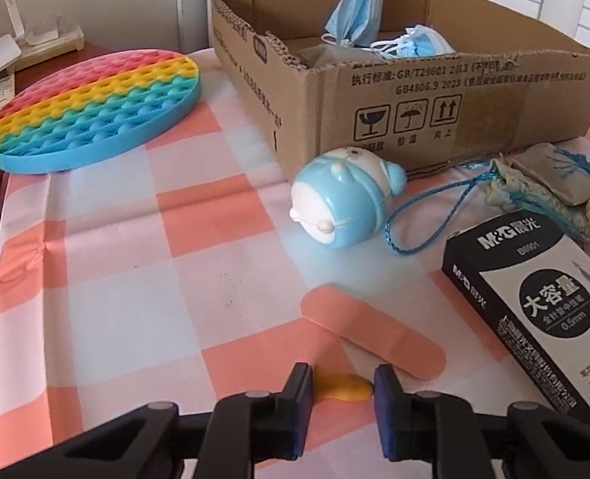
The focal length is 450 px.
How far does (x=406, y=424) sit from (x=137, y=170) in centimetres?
23.7

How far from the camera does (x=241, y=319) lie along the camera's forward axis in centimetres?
19.0

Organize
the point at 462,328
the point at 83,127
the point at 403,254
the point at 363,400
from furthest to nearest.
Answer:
the point at 83,127
the point at 403,254
the point at 462,328
the point at 363,400

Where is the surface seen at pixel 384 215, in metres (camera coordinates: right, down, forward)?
(0.041, -0.011, 0.202)

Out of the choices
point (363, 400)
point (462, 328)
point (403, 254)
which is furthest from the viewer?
point (403, 254)

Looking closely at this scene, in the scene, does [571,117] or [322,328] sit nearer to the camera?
[322,328]

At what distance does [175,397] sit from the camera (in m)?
0.162

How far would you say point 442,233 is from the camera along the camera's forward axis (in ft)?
0.748

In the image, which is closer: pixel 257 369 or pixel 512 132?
pixel 257 369

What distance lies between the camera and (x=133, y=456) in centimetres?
7.2

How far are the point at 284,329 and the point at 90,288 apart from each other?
98 millimetres

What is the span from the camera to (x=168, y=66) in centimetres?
37.4

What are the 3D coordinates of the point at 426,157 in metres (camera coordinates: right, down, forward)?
(0.077, -0.050, 0.255)

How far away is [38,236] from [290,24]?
31.6 cm

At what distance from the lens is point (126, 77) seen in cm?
36.2

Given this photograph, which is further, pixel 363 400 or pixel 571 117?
pixel 571 117

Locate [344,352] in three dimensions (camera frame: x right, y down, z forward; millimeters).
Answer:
(20, 46, 178)

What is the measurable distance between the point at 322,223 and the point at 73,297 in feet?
0.407

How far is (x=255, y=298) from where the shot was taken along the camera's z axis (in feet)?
0.654

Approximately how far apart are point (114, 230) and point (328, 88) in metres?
0.133

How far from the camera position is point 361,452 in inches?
5.75

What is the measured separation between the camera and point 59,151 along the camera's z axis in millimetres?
281

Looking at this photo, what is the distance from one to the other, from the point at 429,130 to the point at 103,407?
0.712ft
